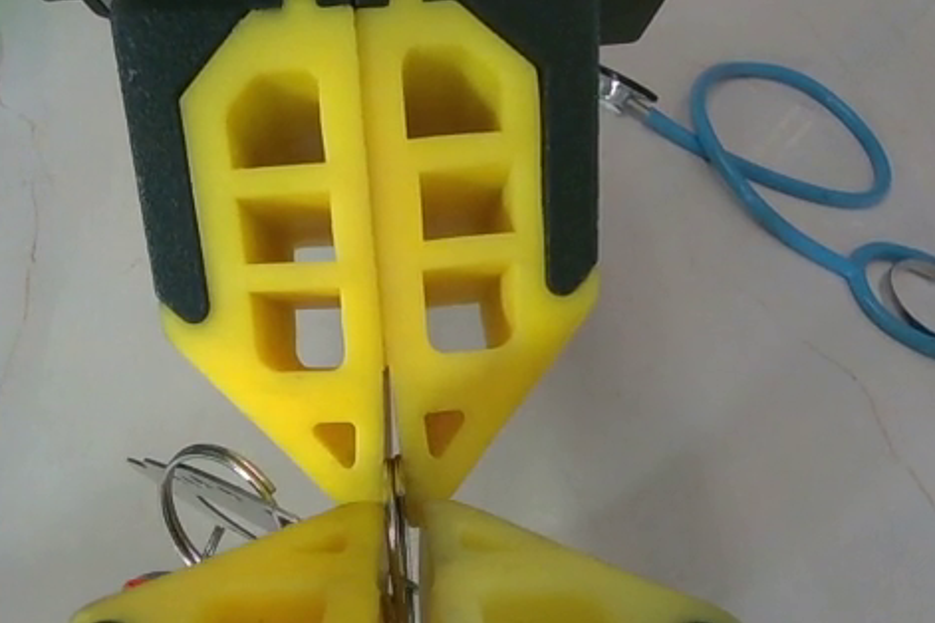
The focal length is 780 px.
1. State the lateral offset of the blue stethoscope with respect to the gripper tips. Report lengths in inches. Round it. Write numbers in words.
Five inches to the right.
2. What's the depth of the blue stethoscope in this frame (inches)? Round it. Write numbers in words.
Sixteen inches.
